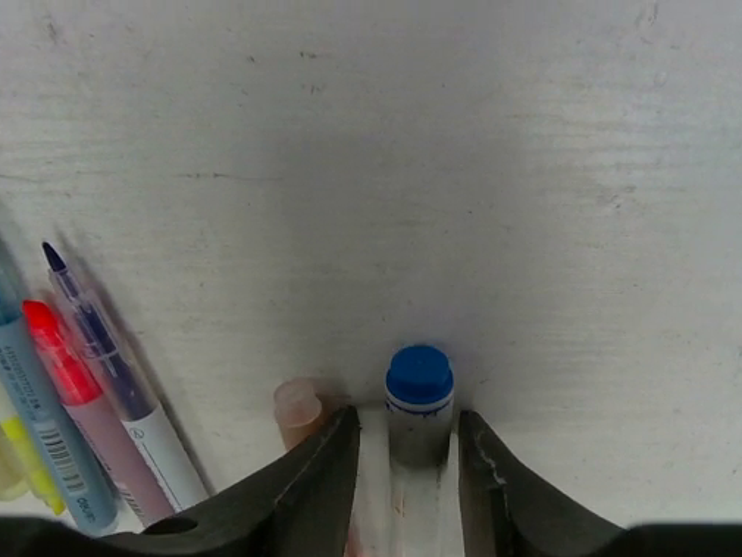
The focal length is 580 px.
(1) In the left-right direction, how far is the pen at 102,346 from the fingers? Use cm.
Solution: left by 6.7
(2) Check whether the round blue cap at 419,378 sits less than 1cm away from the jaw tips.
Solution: no
